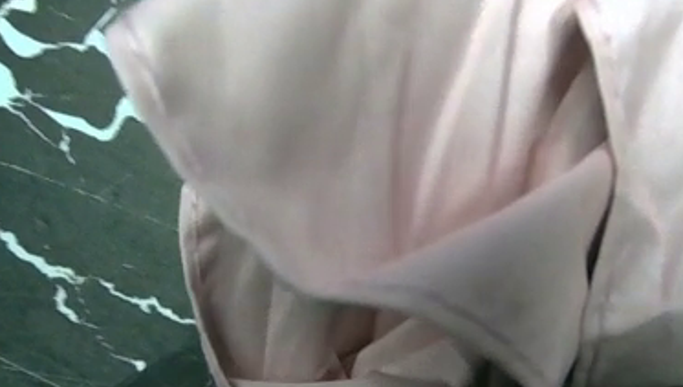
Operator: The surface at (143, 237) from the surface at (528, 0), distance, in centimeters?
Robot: Best guess: 10.1 centimeters.
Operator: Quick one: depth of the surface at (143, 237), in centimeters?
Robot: Looks like 16.4 centimeters.
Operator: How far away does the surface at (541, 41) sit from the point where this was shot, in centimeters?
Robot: Around 9.0 centimeters.
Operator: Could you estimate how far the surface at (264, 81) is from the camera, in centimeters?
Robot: I'd say 8.6 centimeters.
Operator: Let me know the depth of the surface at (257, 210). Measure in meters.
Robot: Roughly 0.086 meters from the viewpoint.
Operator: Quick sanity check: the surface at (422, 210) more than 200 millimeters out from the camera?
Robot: No
